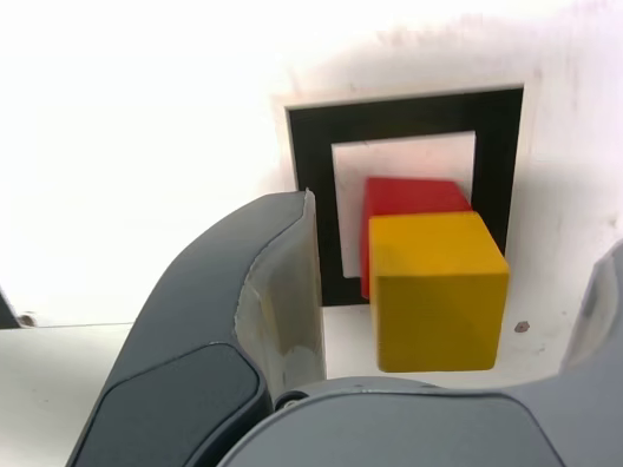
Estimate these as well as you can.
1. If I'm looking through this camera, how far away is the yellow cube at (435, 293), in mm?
143 mm
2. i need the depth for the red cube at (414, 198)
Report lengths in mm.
190 mm
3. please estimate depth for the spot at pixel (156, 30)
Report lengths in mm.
181 mm
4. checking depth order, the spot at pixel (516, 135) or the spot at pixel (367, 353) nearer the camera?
the spot at pixel (516, 135)
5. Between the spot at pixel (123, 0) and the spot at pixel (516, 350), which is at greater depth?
the spot at pixel (516, 350)
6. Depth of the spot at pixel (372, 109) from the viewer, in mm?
193 mm
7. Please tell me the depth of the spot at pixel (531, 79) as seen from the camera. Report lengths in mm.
185 mm
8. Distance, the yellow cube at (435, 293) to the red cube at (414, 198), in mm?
57 mm
